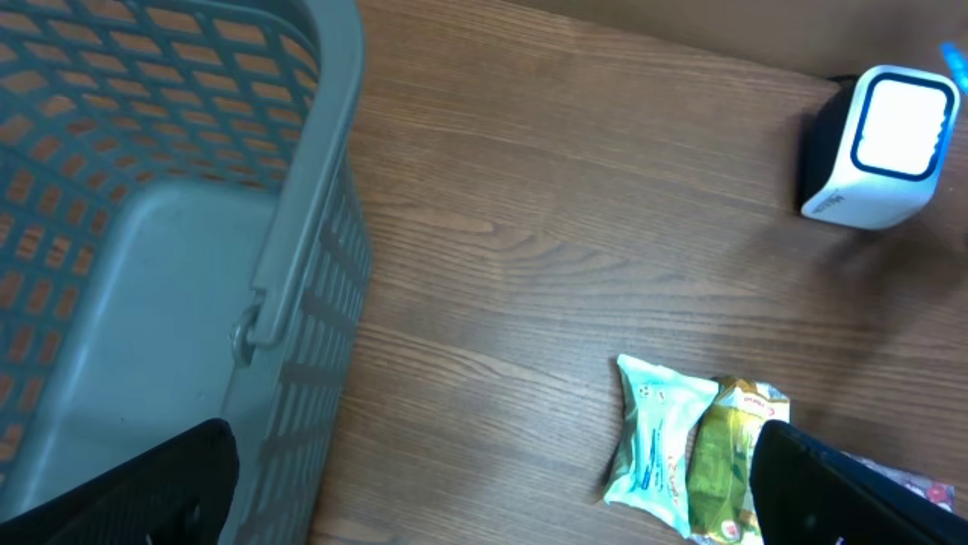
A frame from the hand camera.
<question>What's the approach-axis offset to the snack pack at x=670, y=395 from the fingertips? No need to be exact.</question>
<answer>Approximately 0.26 metres.</answer>
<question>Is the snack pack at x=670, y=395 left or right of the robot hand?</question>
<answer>Pretty sure it's right.</answer>
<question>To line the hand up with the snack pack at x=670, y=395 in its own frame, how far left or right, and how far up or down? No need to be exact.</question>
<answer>Move the gripper 0.16 metres right and 0.20 metres down.</answer>
